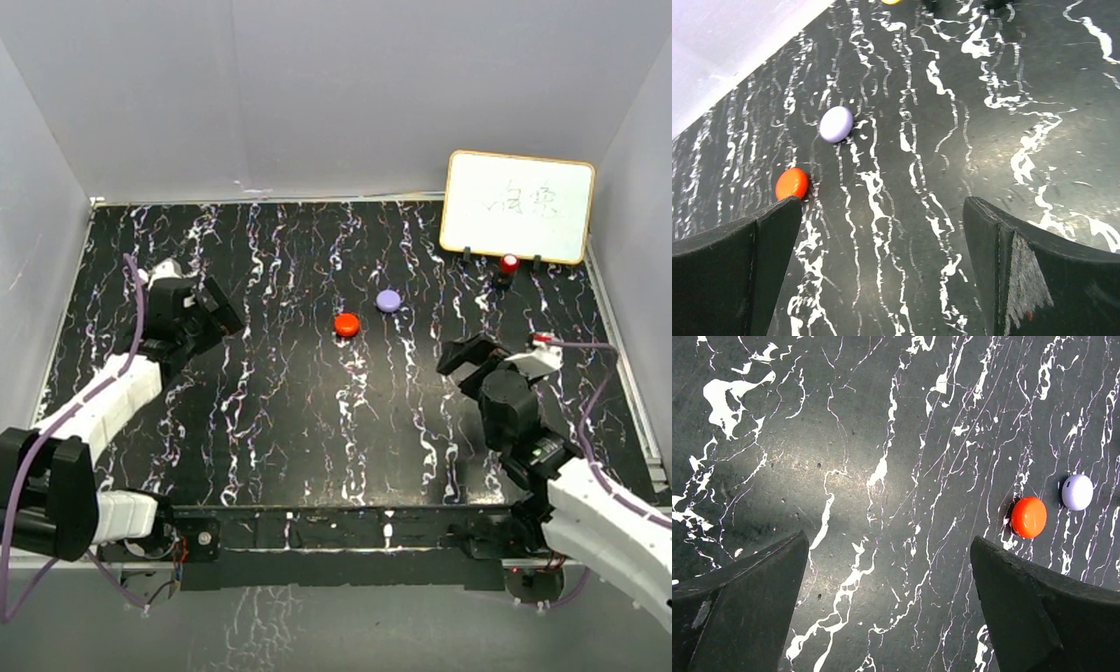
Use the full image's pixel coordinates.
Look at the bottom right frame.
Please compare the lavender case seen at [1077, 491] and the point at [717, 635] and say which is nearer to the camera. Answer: The point at [717, 635]
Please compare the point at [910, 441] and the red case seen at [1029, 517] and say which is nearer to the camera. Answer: The point at [910, 441]
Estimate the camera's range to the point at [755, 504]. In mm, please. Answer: Roughly 201 mm
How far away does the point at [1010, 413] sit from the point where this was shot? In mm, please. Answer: Roughly 314 mm
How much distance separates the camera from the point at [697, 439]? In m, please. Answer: Roughly 0.182 m
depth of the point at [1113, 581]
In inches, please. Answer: Roughly 18.1 in
